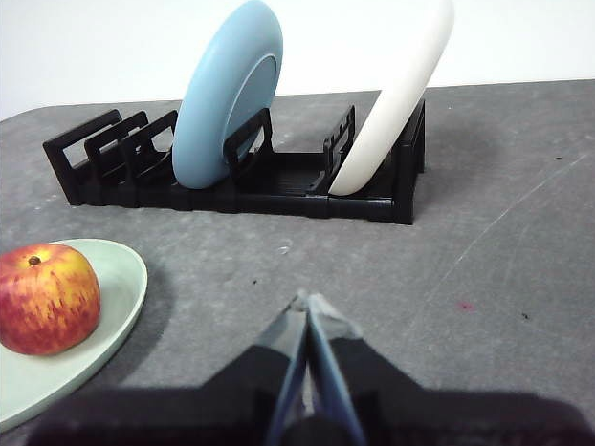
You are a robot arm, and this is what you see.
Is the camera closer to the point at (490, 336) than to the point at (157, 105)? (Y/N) Y
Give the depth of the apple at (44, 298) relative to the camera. 277mm
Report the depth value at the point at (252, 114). 460mm
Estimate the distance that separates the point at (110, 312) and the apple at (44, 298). 68mm
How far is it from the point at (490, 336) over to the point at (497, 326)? 11mm
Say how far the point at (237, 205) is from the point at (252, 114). 100mm
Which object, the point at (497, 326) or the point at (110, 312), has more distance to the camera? The point at (110, 312)
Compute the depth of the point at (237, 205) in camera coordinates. 445mm
